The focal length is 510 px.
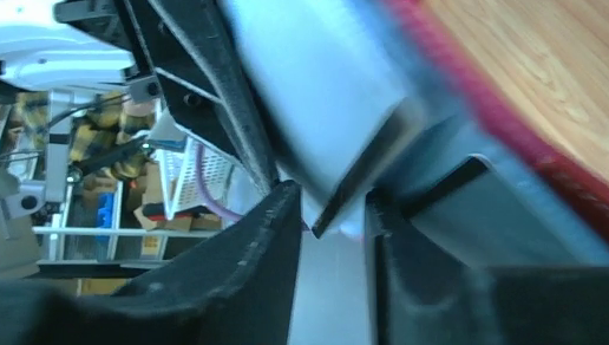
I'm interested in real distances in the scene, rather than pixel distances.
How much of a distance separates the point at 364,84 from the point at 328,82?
13 mm

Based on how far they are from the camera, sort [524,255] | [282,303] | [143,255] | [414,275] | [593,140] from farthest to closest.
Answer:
[143,255] > [593,140] > [282,303] > [524,255] > [414,275]

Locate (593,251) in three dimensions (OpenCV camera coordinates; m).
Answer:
(0.053, 0.014, 0.090)

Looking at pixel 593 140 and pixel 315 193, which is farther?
pixel 593 140

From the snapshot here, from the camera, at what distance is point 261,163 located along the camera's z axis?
0.492 feet

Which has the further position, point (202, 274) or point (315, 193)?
point (315, 193)

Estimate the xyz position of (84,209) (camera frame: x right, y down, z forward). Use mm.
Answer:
(-1869, 306, 4547)

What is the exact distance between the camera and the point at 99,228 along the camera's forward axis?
14.693 feet

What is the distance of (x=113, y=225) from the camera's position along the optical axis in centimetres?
449.1

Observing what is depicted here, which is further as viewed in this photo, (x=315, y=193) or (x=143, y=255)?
(x=143, y=255)

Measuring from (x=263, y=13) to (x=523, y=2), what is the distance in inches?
9.47

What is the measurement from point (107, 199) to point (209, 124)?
15.267ft

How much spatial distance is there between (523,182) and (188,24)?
106 millimetres

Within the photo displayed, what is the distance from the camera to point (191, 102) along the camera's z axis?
19.8 cm

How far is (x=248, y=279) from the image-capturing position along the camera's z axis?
8.8 centimetres

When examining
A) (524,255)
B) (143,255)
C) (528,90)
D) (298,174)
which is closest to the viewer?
(524,255)

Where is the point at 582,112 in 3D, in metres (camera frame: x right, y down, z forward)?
(0.149, -0.032, 0.257)

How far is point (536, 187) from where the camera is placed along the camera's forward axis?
0.09 m

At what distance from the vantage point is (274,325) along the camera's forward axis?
0.12 m

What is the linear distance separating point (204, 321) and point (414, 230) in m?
0.05

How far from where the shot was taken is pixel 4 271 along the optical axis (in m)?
0.71

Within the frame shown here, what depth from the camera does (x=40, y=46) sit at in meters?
0.39
